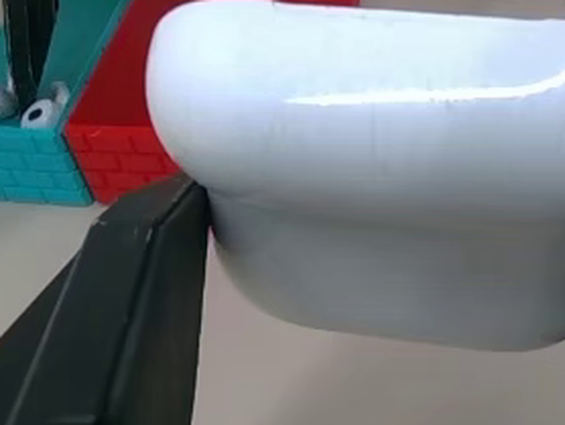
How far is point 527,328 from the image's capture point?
0.309ft

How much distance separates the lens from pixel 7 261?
0.815 feet

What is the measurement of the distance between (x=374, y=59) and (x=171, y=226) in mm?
28

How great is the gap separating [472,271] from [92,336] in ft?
0.14

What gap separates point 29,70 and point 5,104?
0.053 feet

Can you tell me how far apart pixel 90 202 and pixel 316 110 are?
19.0cm

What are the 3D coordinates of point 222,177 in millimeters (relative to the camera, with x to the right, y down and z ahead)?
(-6, -4, 85)

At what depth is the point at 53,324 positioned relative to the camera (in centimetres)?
7.0

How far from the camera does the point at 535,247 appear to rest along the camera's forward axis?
87 millimetres

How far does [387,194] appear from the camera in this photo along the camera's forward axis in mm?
80

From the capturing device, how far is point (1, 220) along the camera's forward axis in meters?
0.26

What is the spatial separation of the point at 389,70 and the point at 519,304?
3.4 cm

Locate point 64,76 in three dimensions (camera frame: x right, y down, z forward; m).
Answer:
(-0.080, -0.050, 0.294)

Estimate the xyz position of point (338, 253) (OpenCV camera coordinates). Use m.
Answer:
(0.007, 0.005, 0.094)

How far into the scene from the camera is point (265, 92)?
0.260 ft

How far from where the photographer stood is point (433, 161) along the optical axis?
77 mm

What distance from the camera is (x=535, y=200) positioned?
76 mm
